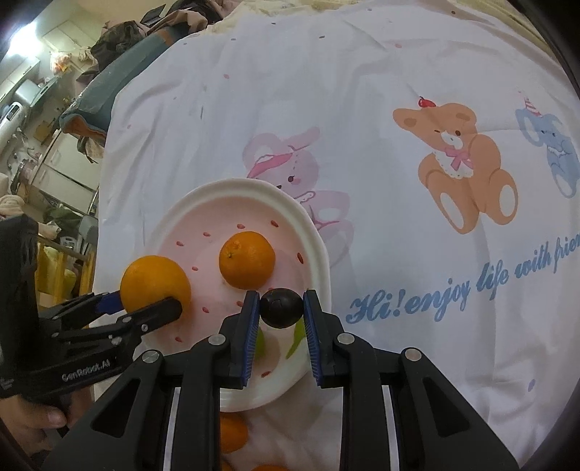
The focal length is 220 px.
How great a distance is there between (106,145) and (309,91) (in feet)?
1.237

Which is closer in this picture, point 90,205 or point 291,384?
point 291,384

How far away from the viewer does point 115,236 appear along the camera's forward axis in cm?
25.4

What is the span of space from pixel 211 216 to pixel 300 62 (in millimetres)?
254

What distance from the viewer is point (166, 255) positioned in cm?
21.5

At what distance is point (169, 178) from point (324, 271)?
23.6 centimetres

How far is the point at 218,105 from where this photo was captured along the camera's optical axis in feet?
0.803

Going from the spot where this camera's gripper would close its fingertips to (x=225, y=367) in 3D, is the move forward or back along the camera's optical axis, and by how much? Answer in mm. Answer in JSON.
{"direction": "back", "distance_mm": 64}

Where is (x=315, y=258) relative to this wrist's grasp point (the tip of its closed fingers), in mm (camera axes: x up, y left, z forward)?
(25, -22, 19)

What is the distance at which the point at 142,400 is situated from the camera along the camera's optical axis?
0.137ft

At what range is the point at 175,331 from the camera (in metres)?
0.192

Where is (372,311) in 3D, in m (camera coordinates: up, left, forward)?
(-0.045, -0.058, 0.131)

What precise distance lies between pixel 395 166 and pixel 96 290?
14.78 inches

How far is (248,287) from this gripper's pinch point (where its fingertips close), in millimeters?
45

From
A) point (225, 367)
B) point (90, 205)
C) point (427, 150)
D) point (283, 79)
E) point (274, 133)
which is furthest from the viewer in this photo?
point (90, 205)

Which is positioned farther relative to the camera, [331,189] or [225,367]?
[331,189]

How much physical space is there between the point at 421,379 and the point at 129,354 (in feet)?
0.454

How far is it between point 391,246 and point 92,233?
1.974m

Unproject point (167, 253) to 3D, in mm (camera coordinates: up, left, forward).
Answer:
(-13, 121, 215)

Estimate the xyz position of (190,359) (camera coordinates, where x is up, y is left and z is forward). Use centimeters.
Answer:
(-3.9, 3.0, 6.3)

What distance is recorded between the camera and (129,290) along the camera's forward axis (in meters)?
0.147

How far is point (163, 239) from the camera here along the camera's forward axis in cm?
21.4

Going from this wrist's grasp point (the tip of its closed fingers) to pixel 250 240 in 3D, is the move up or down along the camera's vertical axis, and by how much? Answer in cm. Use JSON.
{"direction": "up", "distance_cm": 3.7}

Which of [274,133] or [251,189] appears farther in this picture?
[274,133]

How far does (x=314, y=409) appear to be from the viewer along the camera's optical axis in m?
0.122

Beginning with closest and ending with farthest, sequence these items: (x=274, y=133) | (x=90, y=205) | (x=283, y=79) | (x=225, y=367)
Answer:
(x=225, y=367), (x=274, y=133), (x=283, y=79), (x=90, y=205)

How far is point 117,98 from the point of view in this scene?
0.303 m
